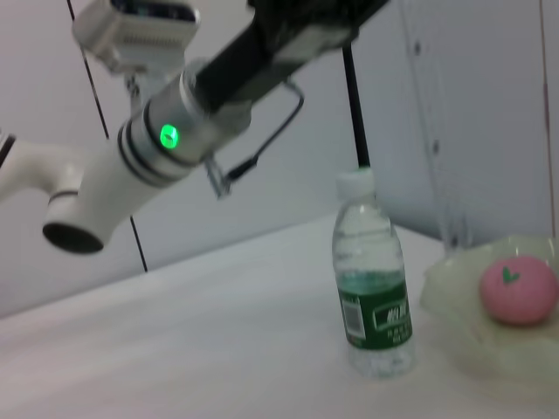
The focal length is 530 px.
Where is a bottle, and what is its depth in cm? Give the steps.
Position in the image: (365, 243)
Opposite edges: (355, 172), (384, 377)
Apparent size = sqrt((384 - 355)^2 + (377 - 172)^2) = 207 px
Real size ≈ 18.1 cm
Depth = focal length * real size / apparent size = 530 * 18.1 / 207 = 46.3 cm
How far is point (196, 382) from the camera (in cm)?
51.1
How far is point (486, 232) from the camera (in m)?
0.690
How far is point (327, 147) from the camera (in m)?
0.927
